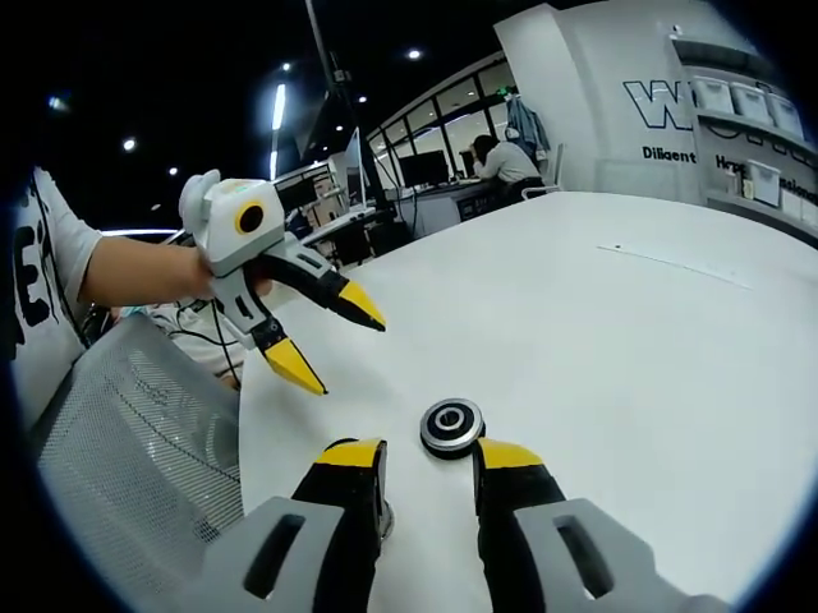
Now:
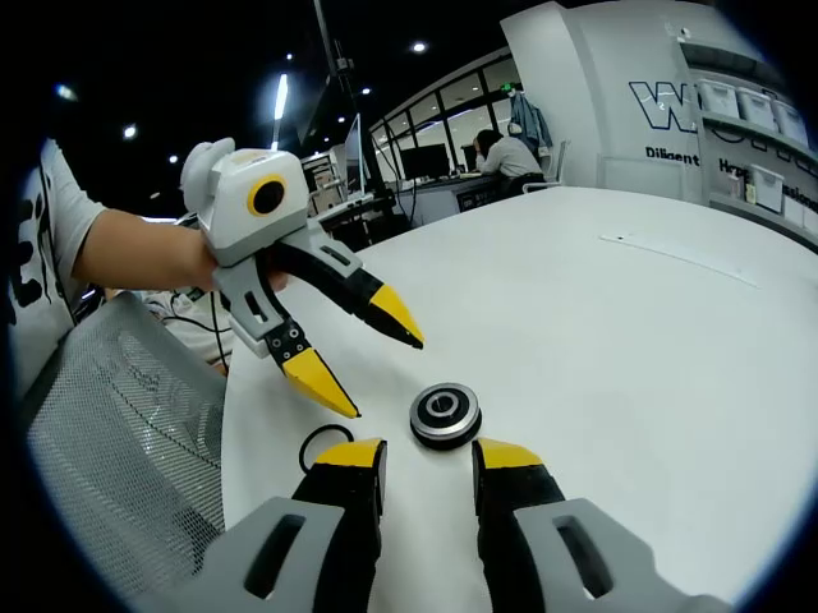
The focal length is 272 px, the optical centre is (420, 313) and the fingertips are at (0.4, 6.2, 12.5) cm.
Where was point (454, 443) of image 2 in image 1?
[461, 453]
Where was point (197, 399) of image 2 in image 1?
[206, 411]
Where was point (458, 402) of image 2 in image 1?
[464, 417]
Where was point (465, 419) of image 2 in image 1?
[471, 431]
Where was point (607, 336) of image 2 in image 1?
[601, 347]
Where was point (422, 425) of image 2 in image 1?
[431, 438]
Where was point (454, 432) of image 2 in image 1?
[460, 443]
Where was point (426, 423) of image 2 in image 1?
[435, 436]
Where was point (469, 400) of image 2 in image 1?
[474, 414]
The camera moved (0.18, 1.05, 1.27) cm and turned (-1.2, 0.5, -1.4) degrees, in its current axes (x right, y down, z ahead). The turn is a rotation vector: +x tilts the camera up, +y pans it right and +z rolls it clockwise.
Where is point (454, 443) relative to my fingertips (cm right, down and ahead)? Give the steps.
Match in image 1: (461, 453)
Lens distortion: small
Without the rotation = (461, 453) rotated by (1.2, -0.5, 1.4) degrees = (455, 447)
Disparity in y = 447 − 443 = 4 px, too small to triangulate
Depth by eye ≈ 14.0 cm
Right of the camera ≈ 1.9 cm
Down from the camera ≈ 7.3 cm
From the fingertips = (right, down, depth) − fingertips = (1.9, 7.3, 14.0) − (0.4, 6.2, 12.5) = (1.5, 1.1, 1.5) cm
Between the fingers? maybe
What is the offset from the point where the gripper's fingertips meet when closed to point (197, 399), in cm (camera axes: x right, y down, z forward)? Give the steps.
Match in image 1: (206, 411)
Lens distortion: too large to triangulate
Depth by eye ≈ 21.4 cm
Right of the camera ≈ -24.8 cm
Down from the camera ≈ 9.5 cm
From the fingertips = (right, down, depth) − fingertips = (-24.8, 9.5, 21.4) − (0.4, 6.2, 12.5) = (-25.2, 3.3, 8.9) cm
Between the fingers? no
